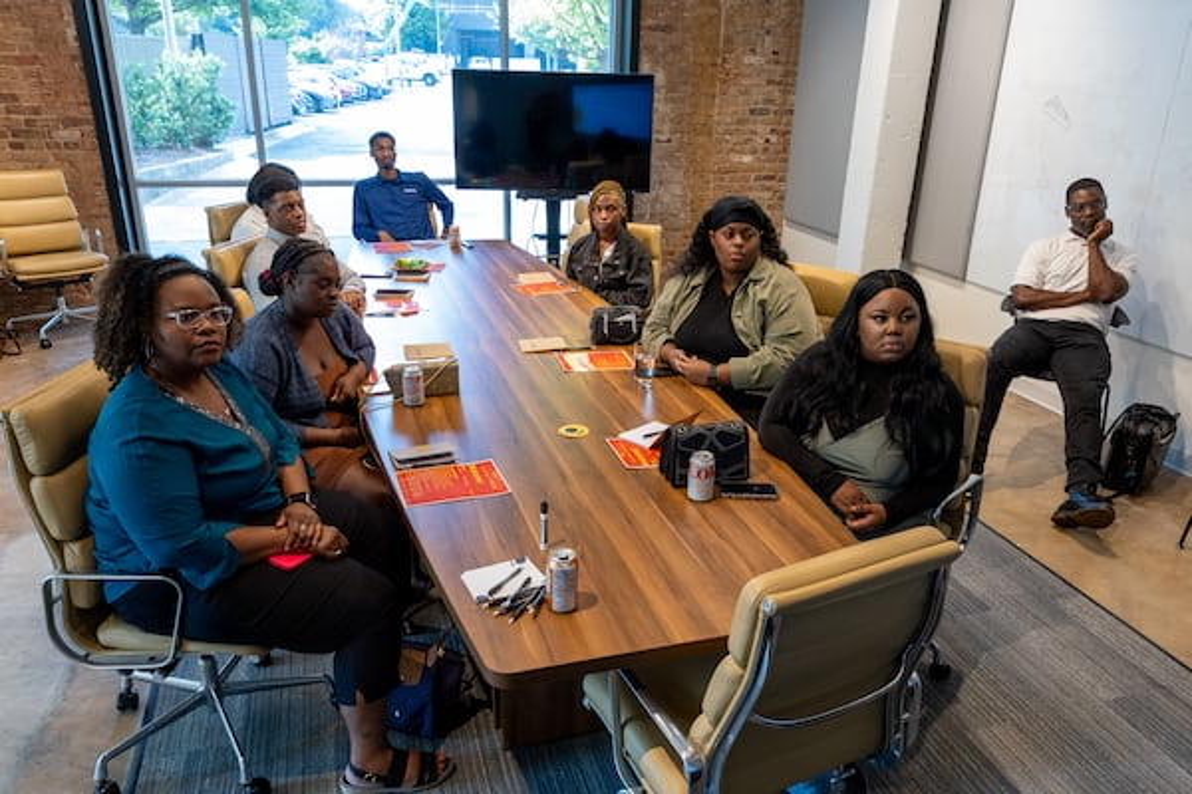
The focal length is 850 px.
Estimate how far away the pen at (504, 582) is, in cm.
171.5
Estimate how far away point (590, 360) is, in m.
3.074
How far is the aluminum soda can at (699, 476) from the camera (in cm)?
206.0
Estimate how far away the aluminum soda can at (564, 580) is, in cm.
163.3
